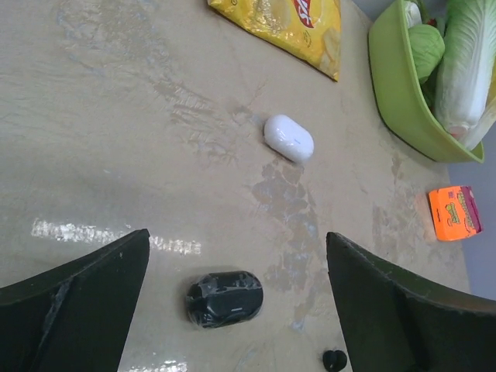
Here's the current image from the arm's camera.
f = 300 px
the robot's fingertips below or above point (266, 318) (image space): above
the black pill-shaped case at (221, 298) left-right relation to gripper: left
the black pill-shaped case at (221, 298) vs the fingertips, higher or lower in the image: lower
